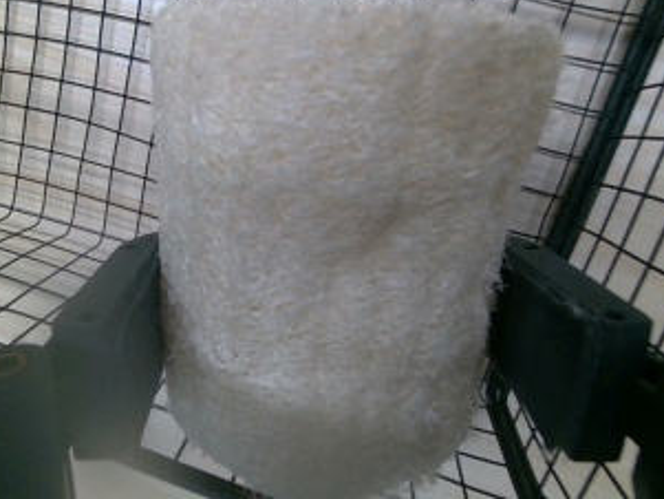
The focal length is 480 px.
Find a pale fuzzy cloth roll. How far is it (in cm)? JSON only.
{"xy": [351, 109], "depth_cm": 5.7}
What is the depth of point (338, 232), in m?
0.06
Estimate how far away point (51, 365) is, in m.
0.06
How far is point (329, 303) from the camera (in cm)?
6.8
